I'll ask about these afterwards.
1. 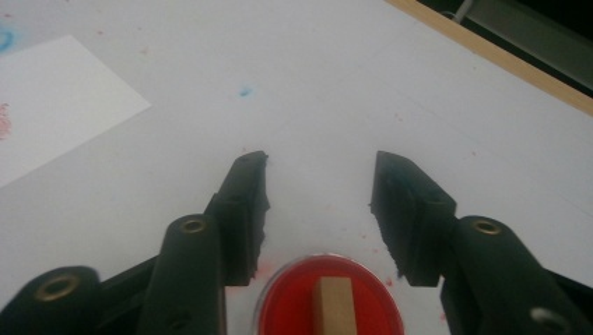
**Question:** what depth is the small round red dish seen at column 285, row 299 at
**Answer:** 15.9 cm

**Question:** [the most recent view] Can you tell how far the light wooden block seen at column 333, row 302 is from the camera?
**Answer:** 14.0 cm

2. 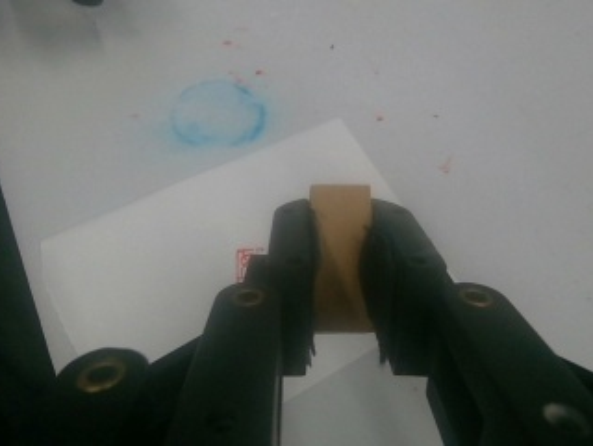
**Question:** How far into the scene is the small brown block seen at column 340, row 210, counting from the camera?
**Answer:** 10.6 cm

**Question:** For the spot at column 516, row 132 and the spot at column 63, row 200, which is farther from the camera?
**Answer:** the spot at column 516, row 132

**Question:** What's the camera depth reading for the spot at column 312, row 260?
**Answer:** 8.3 cm

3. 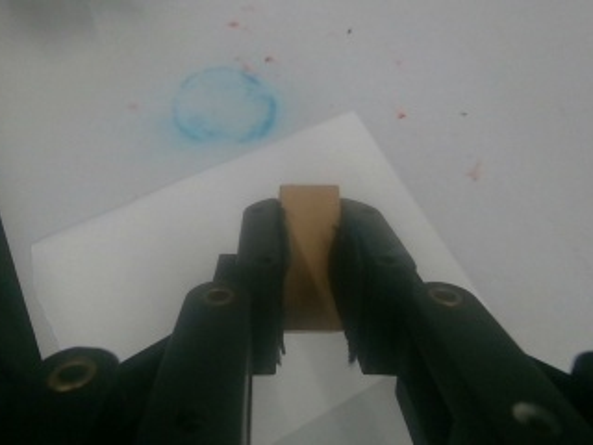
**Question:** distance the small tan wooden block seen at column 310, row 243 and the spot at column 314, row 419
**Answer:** 7.6 cm

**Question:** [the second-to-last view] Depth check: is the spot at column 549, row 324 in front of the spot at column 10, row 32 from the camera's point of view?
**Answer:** yes

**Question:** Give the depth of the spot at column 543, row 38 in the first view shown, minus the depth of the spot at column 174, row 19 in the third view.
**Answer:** 103.2 cm

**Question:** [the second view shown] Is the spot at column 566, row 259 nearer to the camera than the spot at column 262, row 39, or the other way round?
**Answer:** the spot at column 566, row 259

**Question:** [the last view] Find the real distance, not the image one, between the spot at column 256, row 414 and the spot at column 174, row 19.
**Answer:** 19.2 cm

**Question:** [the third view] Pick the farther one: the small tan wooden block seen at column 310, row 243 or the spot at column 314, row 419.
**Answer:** the spot at column 314, row 419

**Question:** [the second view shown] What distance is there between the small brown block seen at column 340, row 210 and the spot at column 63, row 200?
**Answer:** 14.1 cm

